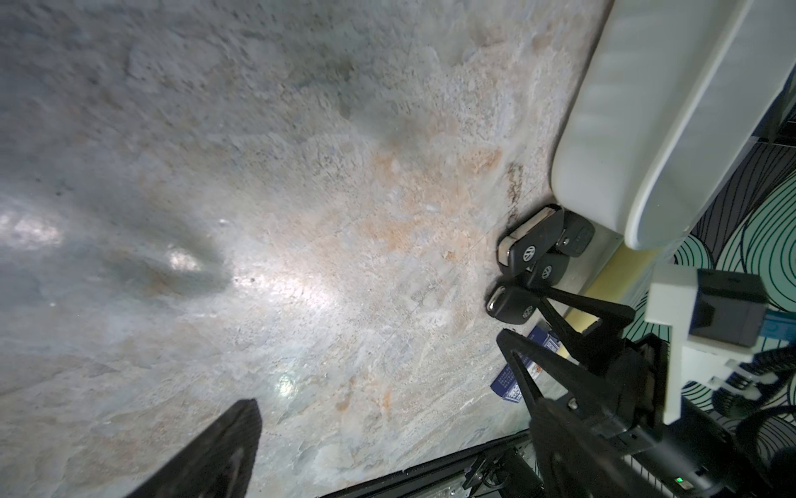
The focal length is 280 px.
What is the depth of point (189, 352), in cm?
12.0
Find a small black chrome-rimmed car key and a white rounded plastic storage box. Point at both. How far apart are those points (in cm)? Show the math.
Small black chrome-rimmed car key: at (523, 246), depth ≈ 20.3 cm
White rounded plastic storage box: at (692, 64), depth ≈ 12.9 cm
Difference across the image ≈ 8.8 cm
Depth difference = 20.3 - 12.9 = 7.4 cm
Distance = sqrt(difference across the image^2 + depth difference^2) = sqrt(8.8^2 + 7.4^2) = 11.5 cm
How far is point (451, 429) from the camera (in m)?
0.326
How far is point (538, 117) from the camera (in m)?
0.176
